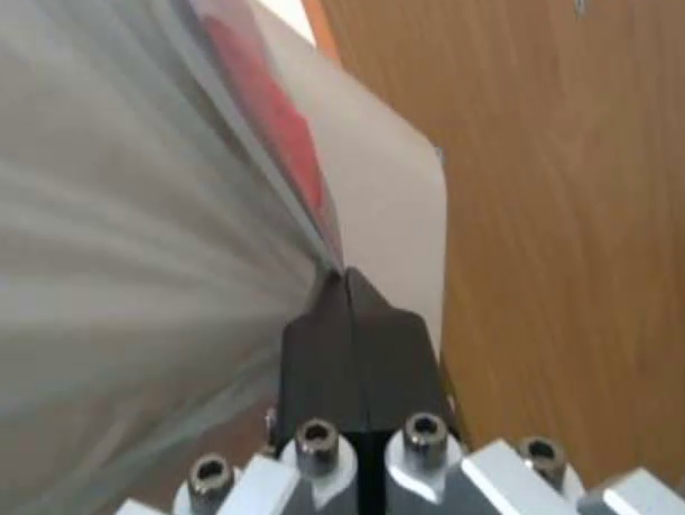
<question>Does the surface at [343, 477] or the surface at [589, 84] sit farther from the camera?</question>
<answer>the surface at [589, 84]</answer>
<question>The surface at [536, 73] is how far from the camera? Use inches.</question>
<answer>12.6 inches</answer>
<question>Compute the norm of the vector from the surface at [536, 73] to the surface at [565, 104]. Use inches.</question>
<answer>1.2 inches</answer>
<question>Which is closer: the surface at [326, 364], the surface at [565, 104]?</question>
<answer>the surface at [326, 364]</answer>
<question>Compute the depth of the surface at [472, 412] in camera coordinates. Use inches.</question>
<answer>12.2 inches</answer>
<question>What distance separates the surface at [417, 396] from the camera? Use inches.</question>
<answer>4.3 inches</answer>
<question>Please estimate how far the surface at [343, 477] lies from the surface at [326, 364]. Use inches.</question>
<answer>1.1 inches</answer>
